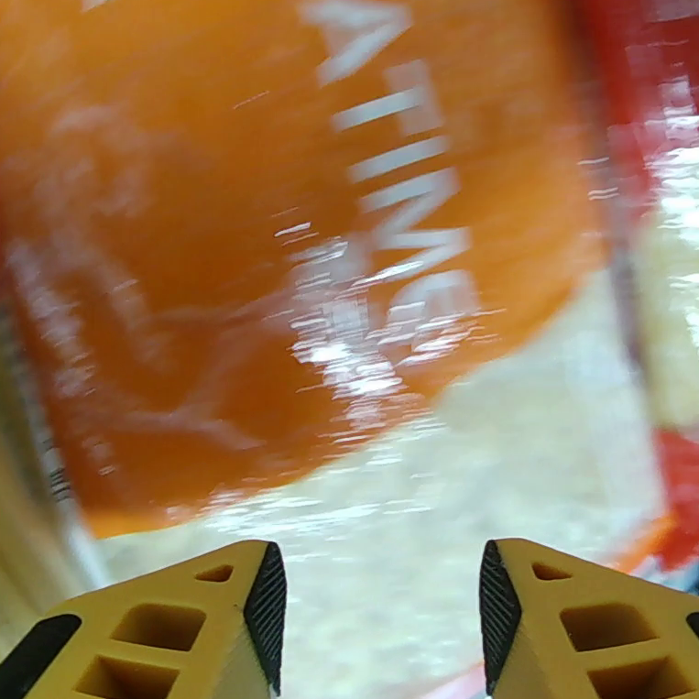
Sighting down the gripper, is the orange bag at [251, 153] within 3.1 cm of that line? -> No
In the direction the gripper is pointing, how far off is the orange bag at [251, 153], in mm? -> 76 mm in the pointing direction.
